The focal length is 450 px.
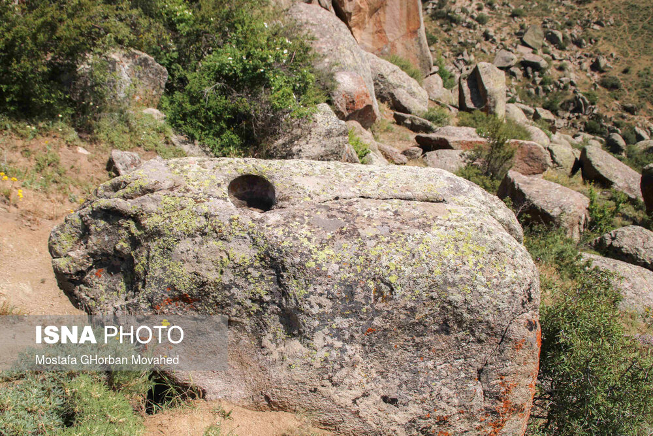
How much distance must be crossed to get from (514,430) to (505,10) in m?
38.5

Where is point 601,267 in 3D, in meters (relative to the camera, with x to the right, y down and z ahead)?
(5.03, 0.91, 8.20)

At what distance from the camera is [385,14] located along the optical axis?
18953 millimetres

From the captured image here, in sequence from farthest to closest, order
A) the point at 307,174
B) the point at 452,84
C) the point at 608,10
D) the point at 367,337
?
the point at 608,10
the point at 452,84
the point at 307,174
the point at 367,337

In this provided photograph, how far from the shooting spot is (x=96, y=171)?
623 cm

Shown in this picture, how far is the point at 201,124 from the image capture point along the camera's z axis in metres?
7.70

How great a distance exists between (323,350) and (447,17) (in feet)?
112

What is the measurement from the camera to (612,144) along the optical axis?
25688mm

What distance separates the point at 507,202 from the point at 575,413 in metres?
5.73

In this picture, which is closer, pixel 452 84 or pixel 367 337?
pixel 367 337

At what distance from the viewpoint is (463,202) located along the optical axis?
409 centimetres

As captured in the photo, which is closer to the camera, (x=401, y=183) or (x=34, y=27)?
(x=401, y=183)

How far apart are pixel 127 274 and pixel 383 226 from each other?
2.18 meters

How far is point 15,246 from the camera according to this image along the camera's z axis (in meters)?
4.67

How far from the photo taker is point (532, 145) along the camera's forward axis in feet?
44.6

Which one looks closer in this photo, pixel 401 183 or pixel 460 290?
pixel 460 290

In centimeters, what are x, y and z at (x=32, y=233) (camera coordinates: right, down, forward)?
(-326, 17, 498)

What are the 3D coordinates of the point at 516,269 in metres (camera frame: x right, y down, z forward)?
(1.52, 0.41, 3.59)

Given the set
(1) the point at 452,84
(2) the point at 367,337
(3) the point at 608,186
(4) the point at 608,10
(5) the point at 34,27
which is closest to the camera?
(2) the point at 367,337

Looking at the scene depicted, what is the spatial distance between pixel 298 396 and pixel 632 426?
310 cm

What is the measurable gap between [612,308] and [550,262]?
2382 millimetres

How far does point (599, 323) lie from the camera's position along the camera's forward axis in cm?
468

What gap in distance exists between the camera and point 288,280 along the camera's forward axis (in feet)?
11.3
